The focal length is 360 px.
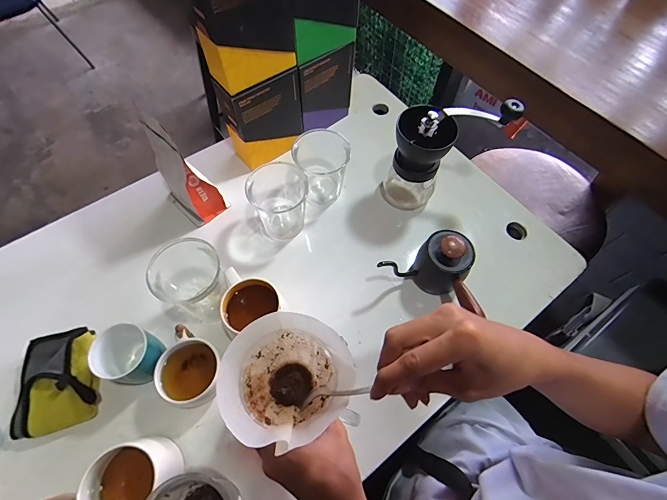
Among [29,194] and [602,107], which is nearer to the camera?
[602,107]

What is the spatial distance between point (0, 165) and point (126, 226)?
170.4 cm

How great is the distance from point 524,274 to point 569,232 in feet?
1.061

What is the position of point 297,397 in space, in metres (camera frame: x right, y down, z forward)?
(-0.037, 0.151, 0.367)

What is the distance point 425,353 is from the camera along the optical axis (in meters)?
0.253

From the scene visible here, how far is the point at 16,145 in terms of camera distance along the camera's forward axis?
1.724 m

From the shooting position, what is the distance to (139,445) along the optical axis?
1.306 feet

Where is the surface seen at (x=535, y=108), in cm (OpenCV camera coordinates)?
(32.3, -22.6, 55.2)

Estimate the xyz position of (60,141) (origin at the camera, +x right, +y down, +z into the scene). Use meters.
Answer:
(-1.293, -0.517, 1.716)

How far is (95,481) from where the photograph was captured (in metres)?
0.402

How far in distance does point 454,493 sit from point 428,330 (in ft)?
0.807

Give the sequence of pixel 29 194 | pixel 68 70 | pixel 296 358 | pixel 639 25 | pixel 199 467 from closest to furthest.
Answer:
pixel 296 358 → pixel 199 467 → pixel 639 25 → pixel 29 194 → pixel 68 70

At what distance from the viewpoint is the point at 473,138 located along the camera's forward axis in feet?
4.806

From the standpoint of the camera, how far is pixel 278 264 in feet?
1.877

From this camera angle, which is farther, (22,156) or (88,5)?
(88,5)

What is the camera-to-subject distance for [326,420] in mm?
310

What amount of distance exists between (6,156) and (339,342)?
2.154 meters

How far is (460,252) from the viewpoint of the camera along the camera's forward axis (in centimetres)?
48.1

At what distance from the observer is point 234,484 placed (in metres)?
0.440

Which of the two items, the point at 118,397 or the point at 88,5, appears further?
the point at 88,5

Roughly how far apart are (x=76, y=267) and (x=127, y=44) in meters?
1.937

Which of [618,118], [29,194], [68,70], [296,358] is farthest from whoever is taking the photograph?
[68,70]

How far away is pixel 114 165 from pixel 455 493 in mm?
1874
